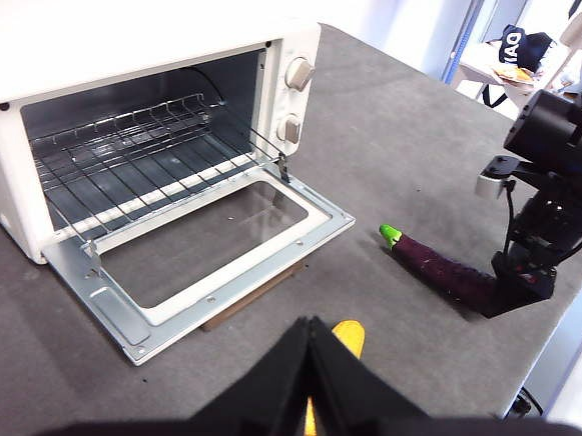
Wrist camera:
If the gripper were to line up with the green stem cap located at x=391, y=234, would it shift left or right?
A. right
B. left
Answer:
A
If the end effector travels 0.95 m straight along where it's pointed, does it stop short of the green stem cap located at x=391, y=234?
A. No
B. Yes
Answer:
A
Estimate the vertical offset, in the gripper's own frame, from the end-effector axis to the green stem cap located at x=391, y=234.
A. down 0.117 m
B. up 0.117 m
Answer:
A
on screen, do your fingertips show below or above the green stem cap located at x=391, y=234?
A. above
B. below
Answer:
B
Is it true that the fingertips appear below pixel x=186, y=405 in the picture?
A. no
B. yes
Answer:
A
